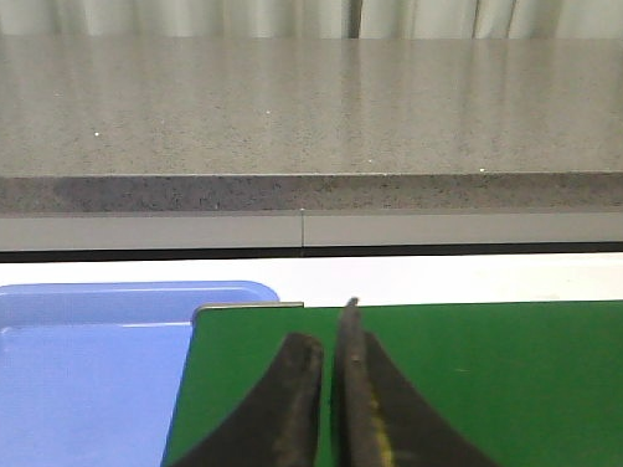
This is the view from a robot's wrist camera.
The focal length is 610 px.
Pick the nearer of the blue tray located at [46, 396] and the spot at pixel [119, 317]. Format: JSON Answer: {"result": "blue tray located at [46, 396]"}
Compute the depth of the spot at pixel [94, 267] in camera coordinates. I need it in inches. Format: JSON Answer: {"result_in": 24.4}
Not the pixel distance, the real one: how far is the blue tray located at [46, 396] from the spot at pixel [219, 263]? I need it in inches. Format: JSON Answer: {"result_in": 8.4}
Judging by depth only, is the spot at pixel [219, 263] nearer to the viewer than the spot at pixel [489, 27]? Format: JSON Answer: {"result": true}
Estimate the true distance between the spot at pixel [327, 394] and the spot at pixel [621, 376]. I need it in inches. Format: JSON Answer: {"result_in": 8.6}
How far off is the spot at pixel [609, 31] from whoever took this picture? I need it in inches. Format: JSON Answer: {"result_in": 43.8}
